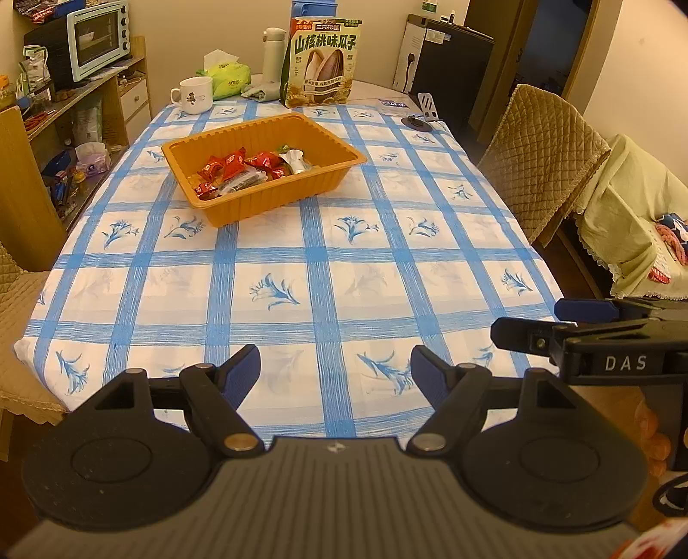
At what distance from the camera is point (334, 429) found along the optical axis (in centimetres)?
27.4

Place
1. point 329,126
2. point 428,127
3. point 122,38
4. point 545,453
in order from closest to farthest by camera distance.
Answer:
1. point 545,453
2. point 329,126
3. point 428,127
4. point 122,38

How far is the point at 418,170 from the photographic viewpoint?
0.603 m

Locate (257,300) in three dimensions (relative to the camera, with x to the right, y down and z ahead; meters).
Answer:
(-0.088, 0.032, 0.356)

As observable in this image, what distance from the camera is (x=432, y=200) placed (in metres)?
0.542

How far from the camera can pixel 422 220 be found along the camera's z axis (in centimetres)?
49.7

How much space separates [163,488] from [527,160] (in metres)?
1.170

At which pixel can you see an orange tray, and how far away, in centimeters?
[300, 189], 45.7 centimeters

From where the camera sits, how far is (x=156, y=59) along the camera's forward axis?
1.102 metres

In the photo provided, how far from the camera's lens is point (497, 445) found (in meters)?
0.054

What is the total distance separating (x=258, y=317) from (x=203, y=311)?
63 millimetres

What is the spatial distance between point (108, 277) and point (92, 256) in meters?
0.059

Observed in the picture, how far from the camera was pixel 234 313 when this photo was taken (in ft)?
1.116

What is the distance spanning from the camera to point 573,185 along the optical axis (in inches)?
29.06

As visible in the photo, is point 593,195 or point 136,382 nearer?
point 136,382

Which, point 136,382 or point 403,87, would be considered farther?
point 403,87

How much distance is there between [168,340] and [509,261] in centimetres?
49.7

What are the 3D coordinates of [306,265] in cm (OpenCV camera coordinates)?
(-3.6, -0.8, 40.0)
